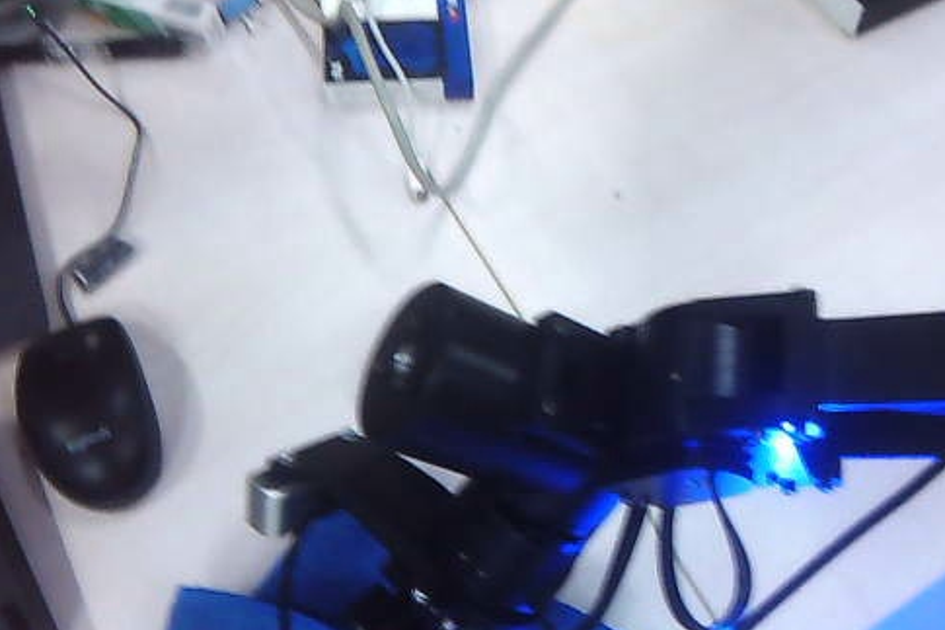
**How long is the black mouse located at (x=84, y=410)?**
~104 mm

